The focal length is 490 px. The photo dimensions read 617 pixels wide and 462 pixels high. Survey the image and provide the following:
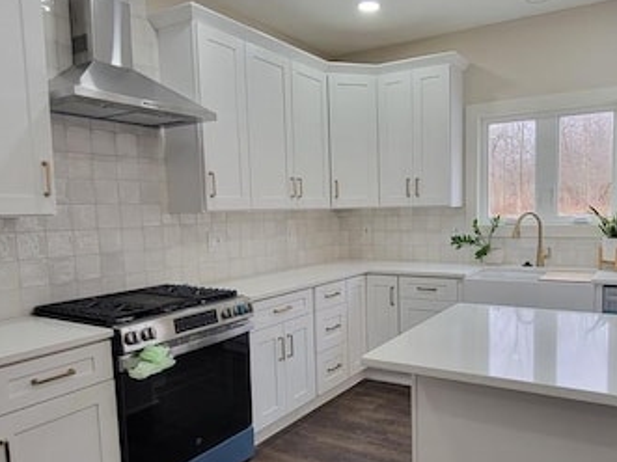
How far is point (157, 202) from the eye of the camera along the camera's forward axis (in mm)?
2922

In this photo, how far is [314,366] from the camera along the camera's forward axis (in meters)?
3.14

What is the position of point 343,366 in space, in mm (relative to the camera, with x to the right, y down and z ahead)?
(267, 956, 3414)

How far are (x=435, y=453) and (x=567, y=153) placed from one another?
8.86ft

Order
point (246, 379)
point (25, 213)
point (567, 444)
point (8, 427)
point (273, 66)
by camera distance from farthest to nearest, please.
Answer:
1. point (273, 66)
2. point (246, 379)
3. point (25, 213)
4. point (8, 427)
5. point (567, 444)

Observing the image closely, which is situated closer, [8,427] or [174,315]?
[8,427]

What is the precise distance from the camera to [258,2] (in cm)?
333

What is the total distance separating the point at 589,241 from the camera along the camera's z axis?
3.21 meters

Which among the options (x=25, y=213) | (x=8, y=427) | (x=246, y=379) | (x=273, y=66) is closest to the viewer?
(x=8, y=427)

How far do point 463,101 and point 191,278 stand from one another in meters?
2.41

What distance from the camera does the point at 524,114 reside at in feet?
11.4

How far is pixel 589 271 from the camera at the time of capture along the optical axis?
10.2 ft

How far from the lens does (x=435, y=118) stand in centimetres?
357

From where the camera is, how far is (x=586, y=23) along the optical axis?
3.16 m

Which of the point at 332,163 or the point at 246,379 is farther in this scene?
the point at 332,163

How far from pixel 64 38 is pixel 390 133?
2.19 m

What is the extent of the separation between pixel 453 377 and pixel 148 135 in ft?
7.36

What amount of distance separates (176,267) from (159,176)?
542mm

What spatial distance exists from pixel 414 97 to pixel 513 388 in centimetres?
282

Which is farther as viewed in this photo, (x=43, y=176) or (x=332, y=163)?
(x=332, y=163)

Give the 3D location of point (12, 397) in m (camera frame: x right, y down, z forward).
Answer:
(-0.98, 0.56, 1.76)

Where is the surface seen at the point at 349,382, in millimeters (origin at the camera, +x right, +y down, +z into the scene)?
(322, 1130, 3582)

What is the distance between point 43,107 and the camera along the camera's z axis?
84.6 inches
